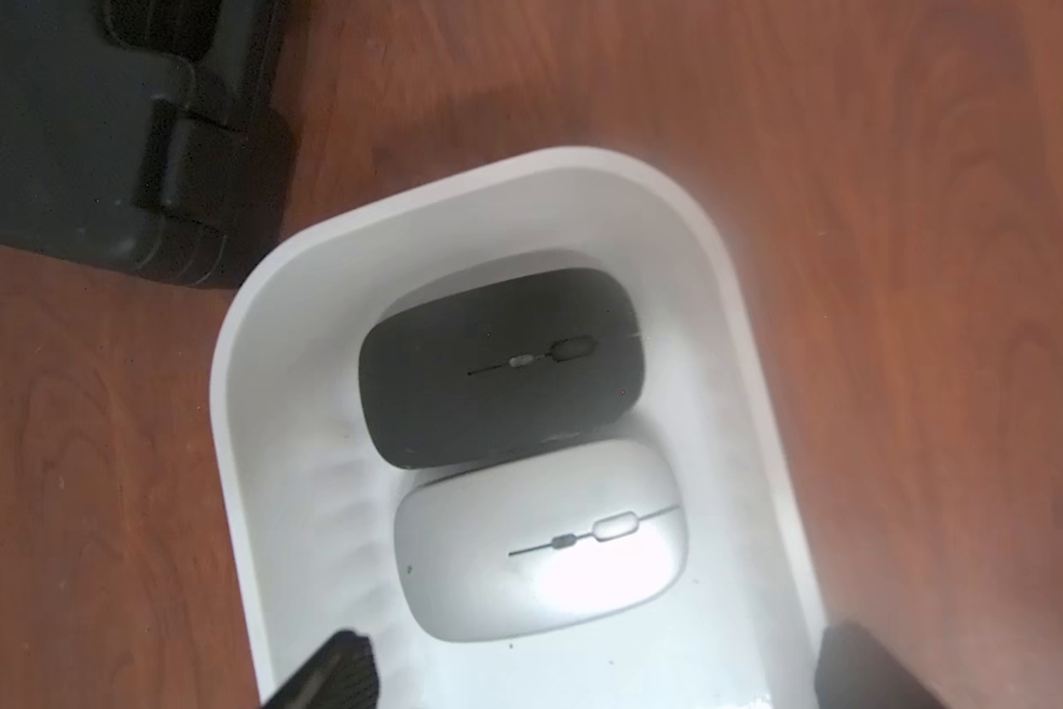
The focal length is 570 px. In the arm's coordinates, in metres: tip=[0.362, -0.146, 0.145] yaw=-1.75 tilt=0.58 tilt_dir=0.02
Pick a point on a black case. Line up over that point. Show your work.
Black case: pixel (3, 107)
Going straight down, the gripper lands at: (641, 507)
Error right in the picture: about -0.216 m
Error up in the picture: about 0.130 m
Picture right, in the arm's axes = (cos(yaw), sin(yaw)) = (cos(-1.75), sin(-1.75)) = (-0.178, -0.984)
Picture up, in the arm's axes = (-sin(yaw), cos(yaw)) = (0.984, -0.178)
Move = error right * picture right + error up * picture up = -0.216 * (-0.178, -0.984) + 0.130 * (0.984, -0.178) = (0.166, 0.189) m
Target = tip + move = (0.362, -0.146) + (0.166, 0.189) = (0.528, 0.043) m
Distance to move = sqrt(0.166^2 + 0.189^2) = 0.252 m
Lined up before the move (within 0.02 m)? 0.252 >= 0.02, so no
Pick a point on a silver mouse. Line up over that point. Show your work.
Silver mouse: pixel (532, 544)
Going straight down, the gripper lands at: (641, 507)
Error right in the picture: about -0.037 m
Error up in the picture: about -0.012 m
Picture right, in the arm's axes = (cos(yaw), sin(yaw)) = (cos(-1.75), sin(-1.75)) = (-0.178, -0.984)
Picture up, in the arm's axes = (-sin(yaw), cos(yaw)) = (0.984, -0.178)
Move = error right * picture right + error up * picture up = -0.037 * (-0.178, -0.984) + (-0.012) * (0.984, -0.178) = (-0.005, 0.039) m
Target = tip + move = (0.362, -0.146) + (-0.005, 0.039) = (0.357, -0.107) m
Distance to move = sqrt((-0.005)^2 + 0.039^2) = 0.039 m
Lined up before the move (within 0.02 m)? 0.039 >= 0.02, so no
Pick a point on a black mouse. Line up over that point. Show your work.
Black mouse: pixel (498, 370)
Going straight down, the gripper lands at: (641, 507)
Error right in the picture: about -0.051 m
Error up in the picture: about 0.044 m
Picture right, in the arm's axes = (cos(yaw), sin(yaw)) = (cos(-1.75), sin(-1.75)) = (-0.178, -0.984)
Picture up, in the arm's axes = (-sin(yaw), cos(yaw)) = (0.984, -0.178)
Move = error right * picture right + error up * picture up = -0.051 * (-0.178, -0.984) + 0.044 * (0.984, -0.178) = (0.052, 0.042) m
Target = tip + move = (0.362, -0.146) + (0.052, 0.042) = (0.414, -0.104) m
Distance to move = sqrt(0.052^2 + 0.042^2) = 0.067 m
Lined up before the move (within 0.02 m)? 0.067 >= 0.02, so no
